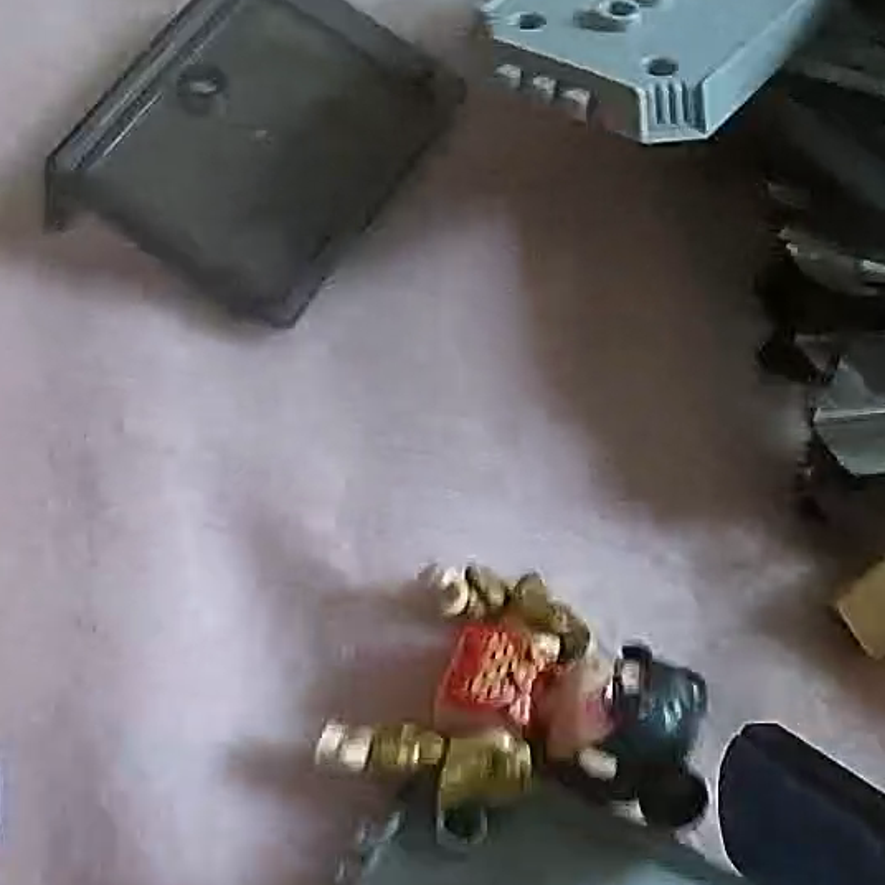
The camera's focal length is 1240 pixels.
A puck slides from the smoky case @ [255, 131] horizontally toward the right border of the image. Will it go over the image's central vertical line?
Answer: yes
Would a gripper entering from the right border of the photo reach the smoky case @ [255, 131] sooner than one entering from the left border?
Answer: no
